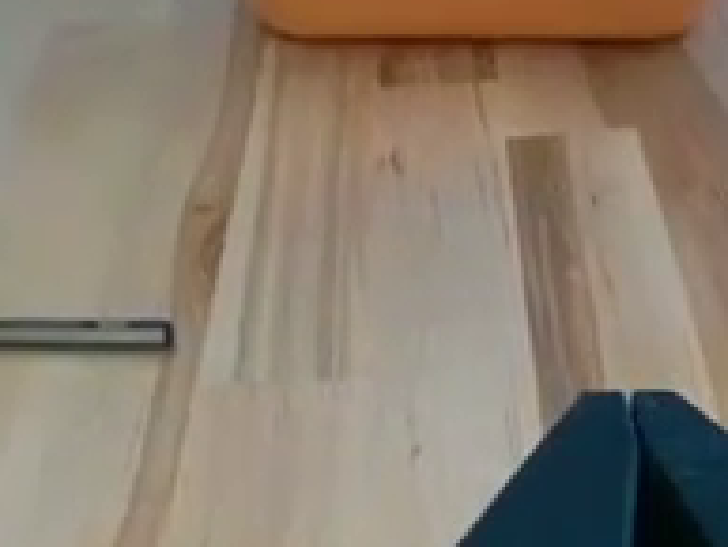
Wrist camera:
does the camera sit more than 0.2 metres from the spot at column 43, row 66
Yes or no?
yes
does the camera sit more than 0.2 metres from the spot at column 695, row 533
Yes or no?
no
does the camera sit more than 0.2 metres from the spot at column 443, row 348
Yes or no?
yes
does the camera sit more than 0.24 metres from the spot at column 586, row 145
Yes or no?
yes
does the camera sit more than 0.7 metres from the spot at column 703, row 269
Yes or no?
no
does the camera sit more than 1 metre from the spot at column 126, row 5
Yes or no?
no
